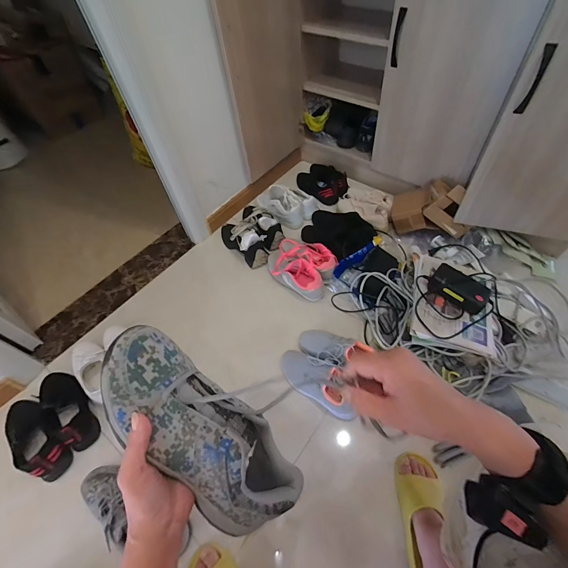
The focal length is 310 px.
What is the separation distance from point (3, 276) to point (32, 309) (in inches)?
8.75

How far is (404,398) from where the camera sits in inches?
10.94

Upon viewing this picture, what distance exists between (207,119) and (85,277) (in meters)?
0.79

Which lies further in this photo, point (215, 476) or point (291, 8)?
point (291, 8)

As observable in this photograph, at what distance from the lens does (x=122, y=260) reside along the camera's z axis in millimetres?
1300

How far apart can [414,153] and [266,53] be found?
644 millimetres

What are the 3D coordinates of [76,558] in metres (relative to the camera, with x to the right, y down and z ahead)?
(-0.481, 0.641, 0.778)

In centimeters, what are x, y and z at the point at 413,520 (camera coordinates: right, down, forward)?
(27.6, 49.7, 65.0)

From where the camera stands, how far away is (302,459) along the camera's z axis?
2.562ft

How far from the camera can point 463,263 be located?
99.3 cm

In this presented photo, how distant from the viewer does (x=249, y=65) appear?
1012mm

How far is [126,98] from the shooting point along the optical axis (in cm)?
80.5

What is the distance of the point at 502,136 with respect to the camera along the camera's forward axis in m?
0.80

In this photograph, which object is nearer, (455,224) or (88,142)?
(455,224)

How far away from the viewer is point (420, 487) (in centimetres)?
67.8

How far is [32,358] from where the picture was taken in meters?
0.97

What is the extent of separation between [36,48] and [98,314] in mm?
1579

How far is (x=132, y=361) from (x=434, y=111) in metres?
1.15

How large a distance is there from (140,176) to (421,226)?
147.3 cm

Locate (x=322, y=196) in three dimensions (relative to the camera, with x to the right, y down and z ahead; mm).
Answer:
(173, -382, 1310)

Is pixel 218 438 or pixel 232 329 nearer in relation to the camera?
pixel 218 438

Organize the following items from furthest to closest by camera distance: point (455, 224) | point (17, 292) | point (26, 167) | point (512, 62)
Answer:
1. point (26, 167)
2. point (17, 292)
3. point (455, 224)
4. point (512, 62)

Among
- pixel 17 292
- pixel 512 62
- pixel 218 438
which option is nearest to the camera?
pixel 218 438
